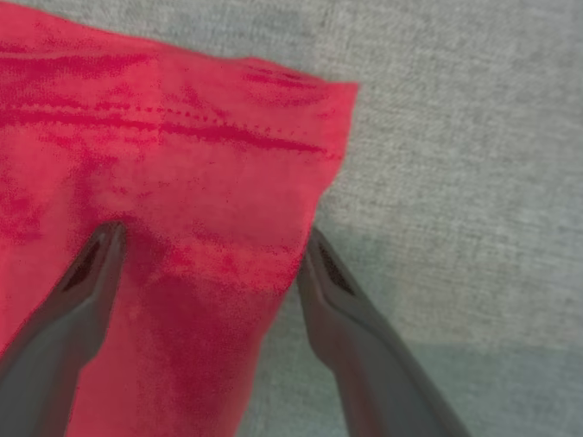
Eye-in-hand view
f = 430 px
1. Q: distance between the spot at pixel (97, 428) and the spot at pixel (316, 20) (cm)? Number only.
11.6
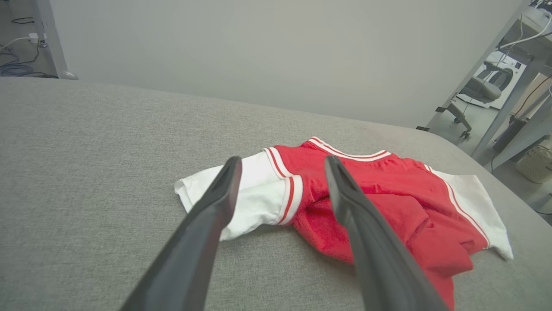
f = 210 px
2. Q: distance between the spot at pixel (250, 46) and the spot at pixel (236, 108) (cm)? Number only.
25.4
